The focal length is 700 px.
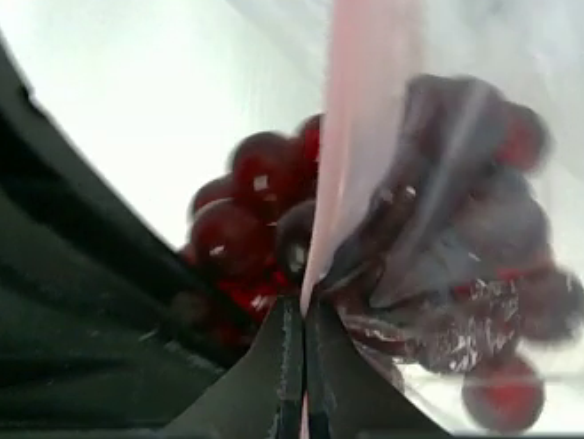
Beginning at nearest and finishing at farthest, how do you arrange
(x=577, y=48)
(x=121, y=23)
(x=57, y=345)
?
(x=57, y=345)
(x=577, y=48)
(x=121, y=23)

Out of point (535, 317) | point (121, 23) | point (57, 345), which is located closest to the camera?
point (57, 345)

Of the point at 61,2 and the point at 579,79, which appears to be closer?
the point at 579,79

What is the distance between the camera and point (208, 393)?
0.306 ft

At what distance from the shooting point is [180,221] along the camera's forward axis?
40.7 cm

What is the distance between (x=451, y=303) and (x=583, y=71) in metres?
0.187

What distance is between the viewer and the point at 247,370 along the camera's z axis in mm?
102

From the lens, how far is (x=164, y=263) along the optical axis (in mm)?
154

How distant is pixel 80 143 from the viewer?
16.98 inches

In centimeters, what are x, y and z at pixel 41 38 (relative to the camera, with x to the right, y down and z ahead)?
(-15.4, -11.2, 43.3)

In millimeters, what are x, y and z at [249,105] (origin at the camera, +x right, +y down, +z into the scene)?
(-23, -61, 375)

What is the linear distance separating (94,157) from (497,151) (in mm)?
325

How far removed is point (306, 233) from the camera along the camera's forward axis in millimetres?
154

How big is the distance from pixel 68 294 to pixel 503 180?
0.091 m

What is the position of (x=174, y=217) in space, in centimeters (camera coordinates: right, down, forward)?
(-6.8, -0.1, 40.8)

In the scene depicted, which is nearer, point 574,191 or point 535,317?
point 535,317

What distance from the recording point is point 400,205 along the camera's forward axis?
14.7 cm

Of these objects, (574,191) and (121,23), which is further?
(121,23)

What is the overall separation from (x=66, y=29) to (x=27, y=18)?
0.033 metres

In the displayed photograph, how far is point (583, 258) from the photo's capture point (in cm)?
30.7

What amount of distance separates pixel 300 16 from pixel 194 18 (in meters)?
0.147

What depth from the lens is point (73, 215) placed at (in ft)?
0.448

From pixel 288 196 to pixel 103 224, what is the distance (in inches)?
1.72
